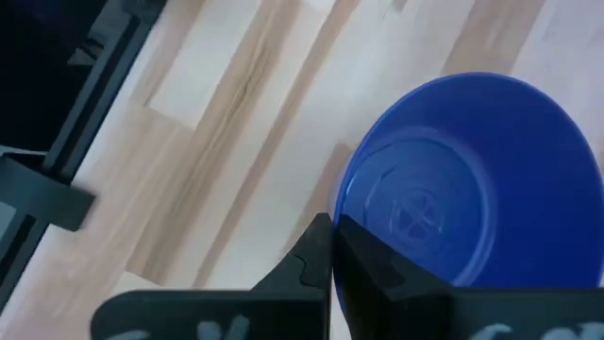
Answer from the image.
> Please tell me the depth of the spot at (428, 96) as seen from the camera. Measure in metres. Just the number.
0.122
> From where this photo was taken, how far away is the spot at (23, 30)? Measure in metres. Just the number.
0.186
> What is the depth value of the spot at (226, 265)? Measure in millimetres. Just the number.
195
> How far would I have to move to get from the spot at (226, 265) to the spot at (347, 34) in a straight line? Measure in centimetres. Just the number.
17.1
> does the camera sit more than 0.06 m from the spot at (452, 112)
Yep.
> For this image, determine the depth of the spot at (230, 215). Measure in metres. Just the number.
0.195
